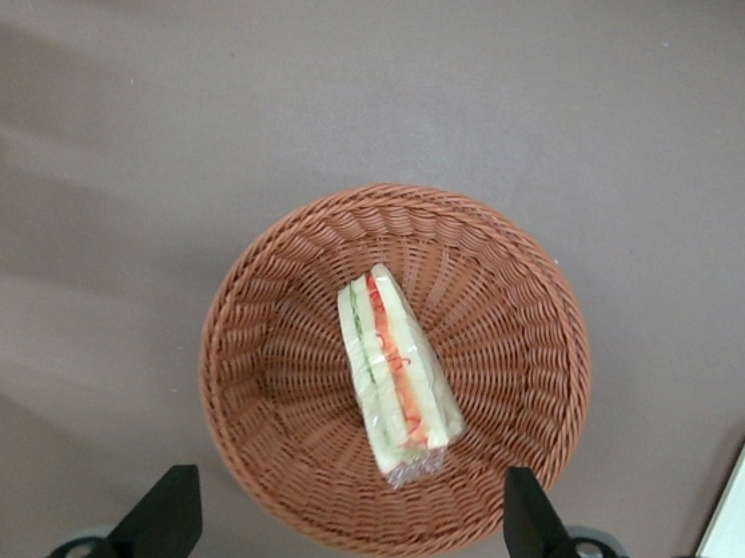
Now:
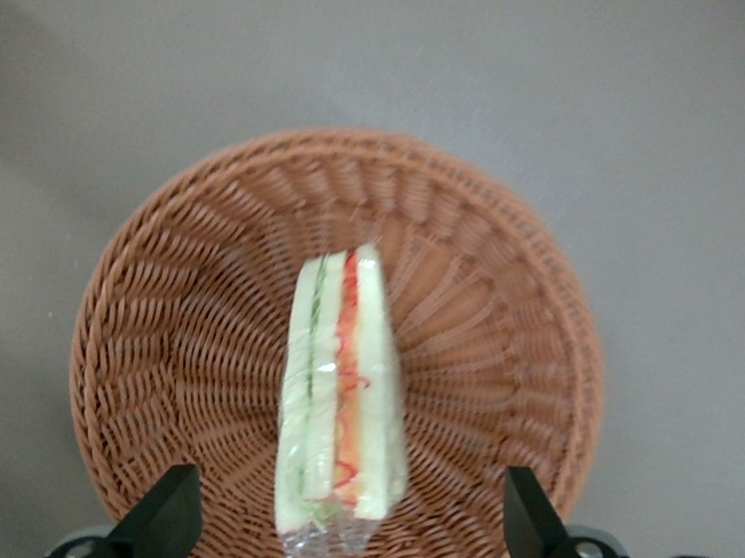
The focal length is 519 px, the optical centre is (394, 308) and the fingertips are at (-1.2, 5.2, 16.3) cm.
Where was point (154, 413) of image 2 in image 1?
[270, 434]
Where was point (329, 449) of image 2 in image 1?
[397, 411]
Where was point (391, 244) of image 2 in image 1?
[395, 256]
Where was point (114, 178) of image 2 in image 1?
[185, 279]
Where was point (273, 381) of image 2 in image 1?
[345, 383]
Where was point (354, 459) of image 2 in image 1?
[416, 412]
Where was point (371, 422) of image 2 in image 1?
[420, 385]
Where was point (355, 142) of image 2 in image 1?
[344, 200]
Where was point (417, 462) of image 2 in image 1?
[468, 407]
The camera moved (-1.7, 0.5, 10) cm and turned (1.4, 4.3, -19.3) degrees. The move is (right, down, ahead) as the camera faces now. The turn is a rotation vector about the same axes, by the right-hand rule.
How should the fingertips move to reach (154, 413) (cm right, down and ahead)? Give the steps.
In image 1: (270, 434)
Lens distortion: small
With the camera's turn undone = (270, 434) rotated by (-1.4, -4.3, 19.3) degrees = (190, 394)
Parallax in x = 190 - 154 = 36 px
Pixels from centre = 190 - 394 = -204 px
Depth = (focal length * move right - pixels from centre * move ahead) / parallax = (519 * (-1.7) - (-204) * 10) / 36 = (-882.3 - (-2040)) / 36 = 1157.7 / 36 = 32.2 cm
Right of the camera = (x - centre x) * depth / focal length = (154 - 394) * 32.2 / 519 = -14.9 cm
Down from the camera = (y - centre y) * depth / focal length = (413 - 308) * 32.2 / 519 = 6.5 cm
From the fingertips = (right, down, depth) - fingertips = (-14.9, 6.5, 32.2) - (-1.2, 5.2, 16.3) = (-13.7, 1.3, 15.9) cm
Between the fingers? no
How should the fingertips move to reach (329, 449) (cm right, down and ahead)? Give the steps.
In image 1: (397, 411)
Lens distortion: small
With the camera's turn undone = (397, 411) rotated by (-1.4, -4.3, 19.3) degrees = (322, 413)
Parallax in y = 413 - 449 = -36 px
Pixels from centre = 413 - 308 = 105 px
Depth = (focal length * move down - pixels from centre * move ahead) / parallax = (519 * 0.5 - 105 * 10) / (-36) = (259.5 - 1050) / (-36) = -790.5 / (-36) = 22.0 cm
Right of the camera = (x - centre x) * depth / focal length = (329 - 394) * 22.0 / 519 = -2.8 cm
Down from the camera = (y - centre y) * depth / focal length = (449 - 308) * 22.0 / 519 = 6.0 cm
From the fingertips = (right, down, depth) - fingertips = (-2.8, 6.0, 22.0) - (-1.2, 5.2, 16.3) = (-1.6, 0.8, 5.7) cm
Between the fingers? no
